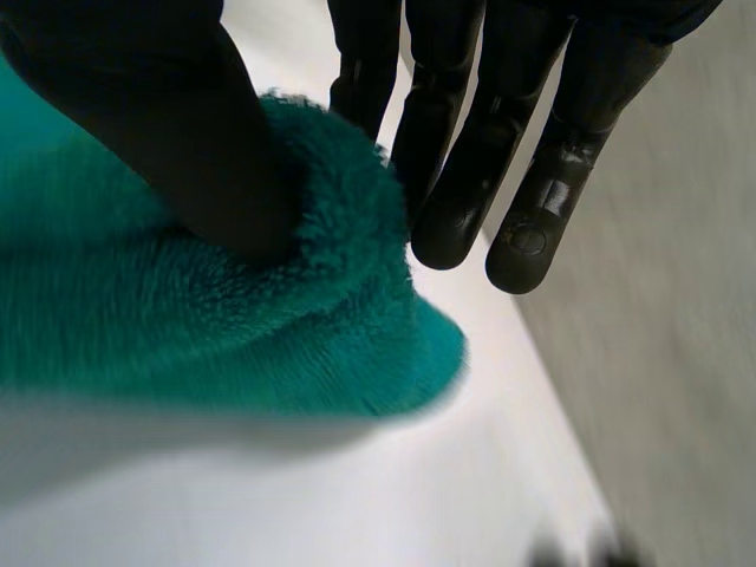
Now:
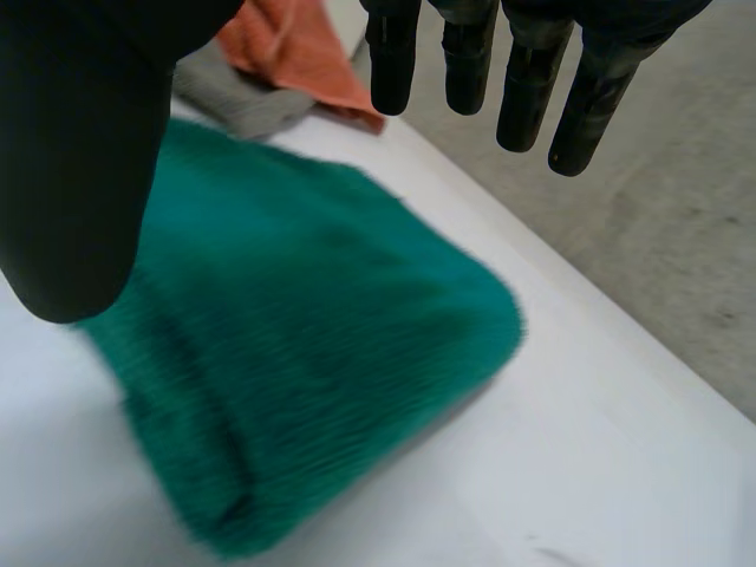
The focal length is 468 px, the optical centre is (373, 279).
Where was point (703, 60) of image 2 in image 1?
[667, 66]
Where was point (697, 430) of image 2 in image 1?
[487, 391]
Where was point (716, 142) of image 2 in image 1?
[641, 151]
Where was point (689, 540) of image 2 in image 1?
[392, 460]
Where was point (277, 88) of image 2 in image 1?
out of view
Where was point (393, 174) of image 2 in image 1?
[319, 58]
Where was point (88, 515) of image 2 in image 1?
out of view
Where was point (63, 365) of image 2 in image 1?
out of view
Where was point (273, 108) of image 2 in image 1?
out of view
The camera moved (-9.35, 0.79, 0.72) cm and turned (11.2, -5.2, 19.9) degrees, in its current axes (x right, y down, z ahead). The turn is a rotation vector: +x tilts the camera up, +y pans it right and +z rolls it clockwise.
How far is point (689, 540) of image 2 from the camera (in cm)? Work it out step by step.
Match in image 1: (392, 460)
Lens distortion: small
Without the rotation = (392, 460) rotated by (-11.2, 5.2, -19.9) degrees = (523, 549)
Disparity in x = 523 - 689 = -166 px
Pixels from centre = 523 - 373 = 150 px
Depth = (focal length · move right - pixels from centre · move ahead) / disparity = (468 · (-9.35) - 150 · 0.72) / (-166) = (-4375.8 - 108) / (-166) = -4483.8 / (-166) = 27.0 cm
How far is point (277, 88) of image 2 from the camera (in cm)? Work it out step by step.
Match in image 1: out of view, so can't triangulate
Depth ≈ 47.1 cm
